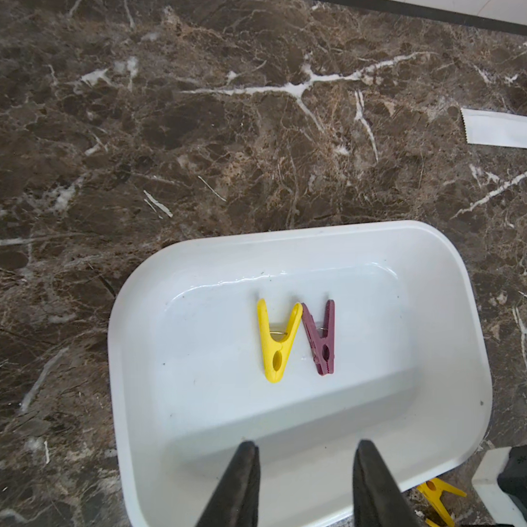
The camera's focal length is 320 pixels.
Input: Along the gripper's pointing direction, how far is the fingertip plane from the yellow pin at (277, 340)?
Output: The yellow pin at (277, 340): 0.135 m.
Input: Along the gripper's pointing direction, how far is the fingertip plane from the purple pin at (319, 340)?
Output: The purple pin at (319, 340): 0.142 m.
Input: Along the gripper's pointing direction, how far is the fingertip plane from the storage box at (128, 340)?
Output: The storage box: 0.074 m.
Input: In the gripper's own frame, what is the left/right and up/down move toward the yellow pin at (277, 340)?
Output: It's 0.020 m to the left and 0.061 m down.
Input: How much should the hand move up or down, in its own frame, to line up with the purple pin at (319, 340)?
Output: You'd move 0.066 m down.
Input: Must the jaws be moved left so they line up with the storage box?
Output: Yep
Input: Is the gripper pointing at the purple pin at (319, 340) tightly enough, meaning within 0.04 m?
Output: Nope
